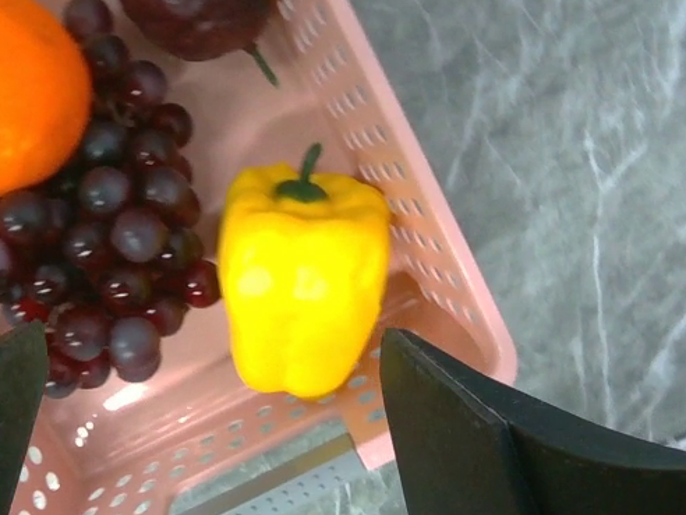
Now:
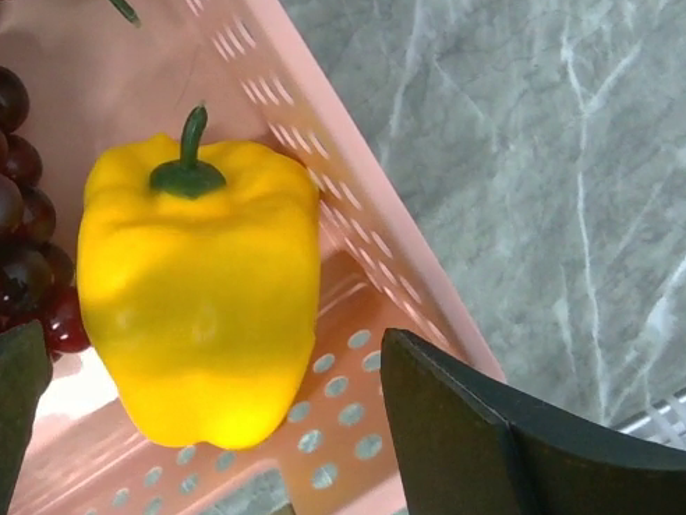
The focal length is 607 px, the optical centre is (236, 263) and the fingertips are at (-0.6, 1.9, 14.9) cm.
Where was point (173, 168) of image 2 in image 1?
[292, 183]
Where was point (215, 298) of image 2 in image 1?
[315, 273]
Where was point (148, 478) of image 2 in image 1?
[231, 426]
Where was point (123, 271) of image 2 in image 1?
[254, 244]
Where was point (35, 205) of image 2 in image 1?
[191, 198]
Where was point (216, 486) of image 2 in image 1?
[286, 428]
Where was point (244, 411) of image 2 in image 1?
[320, 368]
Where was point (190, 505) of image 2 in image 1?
[264, 441]
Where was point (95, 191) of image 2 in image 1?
[238, 190]
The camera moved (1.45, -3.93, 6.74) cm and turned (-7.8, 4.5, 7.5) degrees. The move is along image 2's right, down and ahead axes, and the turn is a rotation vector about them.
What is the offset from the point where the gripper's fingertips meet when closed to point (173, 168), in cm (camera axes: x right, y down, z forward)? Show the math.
In image 1: (292, 183)
Lens distortion: small
Without the rotation = (292, 183) rotated by (7.8, -4.5, -7.5) degrees = (228, 94)
Shift in y = 94 - 168 = -74 px
Pixels from centre = 94 - 263 = -169 px
Depth = (focal length * move down - pixels from centre * move ahead) / shift = (607 * (-3.93) - (-169) * 6.74) / (-74) = (-2385.51 - (-1139.06)) / (-74) = -1246.45 / (-74) = 16.8 cm
Right of the camera = (x - centre x) * depth / focal length = (173 - 236) * 16.8 / 607 = -1.7 cm
Down from the camera = (y - centre y) * depth / focal length = (168 - 263) * 16.8 / 607 = -2.6 cm
From the fingertips = (right, down, depth) - fingertips = (-1.7, -2.6, 16.8) - (-0.6, 1.9, 14.9) = (-1.1, -4.5, 1.9) cm
If I closed now, would that point be between the fingertips? no
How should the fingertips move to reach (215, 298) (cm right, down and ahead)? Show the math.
In image 1: (315, 273)
Lens distortion: small
Without the rotation = (315, 273) rotated by (7.8, -4.5, -7.5) degrees = (263, 183)
Shift in y = 183 - 298 = -115 px
Pixels from centre = 183 - 263 = -80 px
Depth = (focal length * move down - pixels from centre * move ahead) / shift = (607 * (-3.93) - (-80) * 6.74) / (-115) = (-2385.51 - (-539.2)) / (-115) = -1846.31 / (-115) = 16.1 cm
Right of the camera = (x - centre x) * depth / focal length = (215 - 236) * 16.1 / 607 = -0.6 cm
Down from the camera = (y - centre y) * depth / focal length = (298 - 263) * 16.1 / 607 = 0.9 cm
From the fingertips = (right, down, depth) - fingertips = (-0.6, 0.9, 16.1) - (-0.6, 1.9, 14.9) = (0.0, -1.0, 1.2) cm
If I closed now, would that point be between the fingertips? maybe
